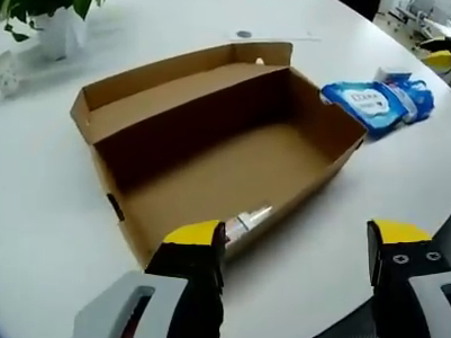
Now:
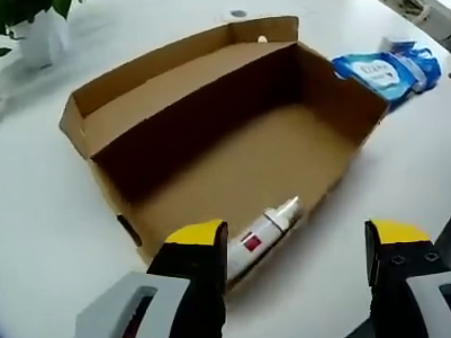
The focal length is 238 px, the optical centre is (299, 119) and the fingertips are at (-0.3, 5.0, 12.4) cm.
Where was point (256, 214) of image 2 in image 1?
[231, 216]
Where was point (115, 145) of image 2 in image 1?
[116, 137]
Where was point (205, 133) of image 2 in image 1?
[198, 140]
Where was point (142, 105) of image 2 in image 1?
[144, 107]
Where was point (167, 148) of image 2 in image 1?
[161, 148]
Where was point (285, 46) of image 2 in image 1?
[277, 70]
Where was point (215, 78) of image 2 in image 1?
[213, 90]
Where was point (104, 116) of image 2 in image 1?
[108, 112]
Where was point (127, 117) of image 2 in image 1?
[130, 115]
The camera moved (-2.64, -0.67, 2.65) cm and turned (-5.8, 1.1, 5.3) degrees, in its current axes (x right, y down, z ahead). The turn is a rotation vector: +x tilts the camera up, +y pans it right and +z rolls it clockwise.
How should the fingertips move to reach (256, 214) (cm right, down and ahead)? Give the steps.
In image 1: (231, 216)
Lens distortion: too large to triangulate
Depth ≈ 24.1 cm
Right of the camera ≈ -4.6 cm
Down from the camera ≈ 10.3 cm
From the fingertips = (right, down, depth) - fingertips = (-4.6, 10.3, 24.1) - (-0.3, 5.0, 12.4) = (-4.3, 5.3, 11.7) cm
Between the fingers? no
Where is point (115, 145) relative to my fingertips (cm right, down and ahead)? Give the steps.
In image 1: (116, 137)
Lens distortion: too large to triangulate
Depth ≈ 16.4 cm
Right of the camera ≈ -16.3 cm
Down from the camera ≈ 2.4 cm
From the fingertips = (right, down, depth) - fingertips = (-16.3, 2.4, 16.4) - (-0.3, 5.0, 12.4) = (-16.0, -2.6, 4.0) cm
Between the fingers? no
